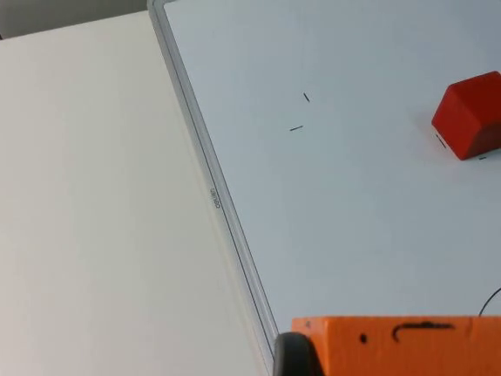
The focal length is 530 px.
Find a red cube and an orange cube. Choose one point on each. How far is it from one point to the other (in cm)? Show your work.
Red cube: at (470, 114), depth ≈ 45.8 cm
Orange cube: at (405, 358), depth ≈ 10.3 cm
Offset across the image ≈ 20.9 cm
Depth offset = 45.8 − 10.3 = 35.5 cm
Straight-line distance = √(offset across the image² + depth offset²) = √(20.9² + 35.5²) = 41.2 cm
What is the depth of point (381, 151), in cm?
50.3
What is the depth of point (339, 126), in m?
0.520
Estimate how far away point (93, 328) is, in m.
0.430
